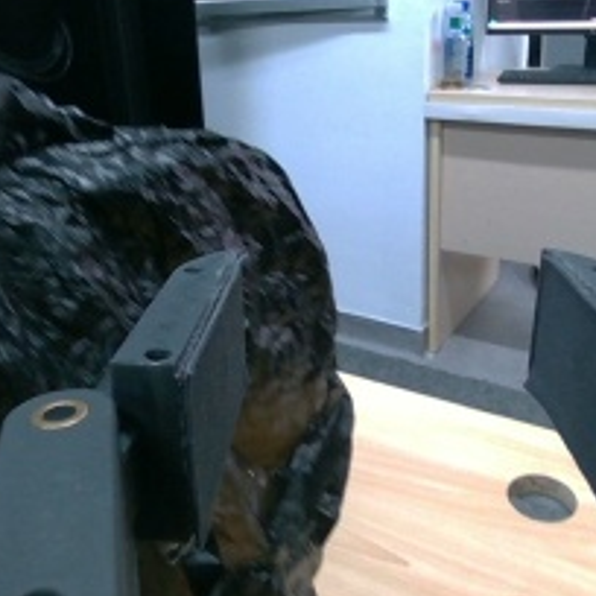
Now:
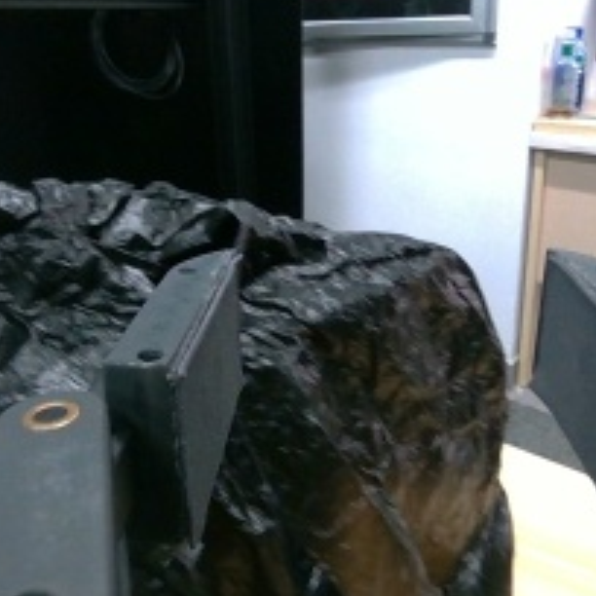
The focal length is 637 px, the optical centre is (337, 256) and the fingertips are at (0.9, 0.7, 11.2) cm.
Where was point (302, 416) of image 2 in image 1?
[66, 268]
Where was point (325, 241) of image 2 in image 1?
[114, 129]
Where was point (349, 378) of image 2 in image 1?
[134, 250]
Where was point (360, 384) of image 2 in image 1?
[148, 256]
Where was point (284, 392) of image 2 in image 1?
[45, 246]
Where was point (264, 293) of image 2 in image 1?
[36, 165]
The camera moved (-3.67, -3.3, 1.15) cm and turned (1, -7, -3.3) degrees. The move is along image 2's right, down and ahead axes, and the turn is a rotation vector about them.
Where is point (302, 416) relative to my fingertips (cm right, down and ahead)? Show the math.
Match in image 1: (66, 268)
Lens distortion: small
Corrected for the turn = (66, 268) rotated by (-1, 7, 3.3) degrees = (153, 266)
Shift in y = 266 - 416 = -150 px
Pixels from centre = 266 - 256 = 10 px
Depth = (focal length * move down - pixels from centre * move ahead) / shift = (637 * (-3.3) - 10 * 1.15) / (-150) = (-2102.1 - 11.5) / (-150) = -2113.6 / (-150) = 14.1 cm
Right of the camera = (x - centre x) * depth / focal length = (302 - 337) * 14.1 / 637 = -0.8 cm
Down from the camera = (y - centre y) * depth / focal length = (416 - 256) * 14.1 / 637 = 3.5 cm
From the fingertips = (right, down, depth) - fingertips = (-0.8, 3.5, 14.1) - (0.9, 0.7, 11.2) = (-1.7, 2.8, 2.9) cm
Between the fingers? no
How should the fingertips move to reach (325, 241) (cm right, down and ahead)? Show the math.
Match in image 1: (114, 129)
Lens distortion: small
Corrected for the turn = (114, 129) rotated by (-1, 7, 3.3) degrees = (206, 135)
Shift in x = 206 - 325 = -119 px
Pixels from centre = 206 - 337 = -131 px
Depth = (focal length * move right - pixels from centre * move ahead) / shift = (637 * (-3.67) - (-131) * 1.15) / (-119) = (-2337.79 - (-150.65)) / (-119) = -2187.14 / (-119) = 18.4 cm
Right of the camera = (x - centre x) * depth / focal length = (325 - 337) * 18.4 / 637 = -0.3 cm
Down from the camera = (y - centre y) * depth / focal length = (241 - 256) * 18.4 / 637 = -0.4 cm
From the fingertips = (right, down, depth) - fingertips = (-0.3, -0.4, 18.4) - (0.9, 0.7, 11.2) = (-1.2, -1.1, 7.2) cm
Between the fingers? no
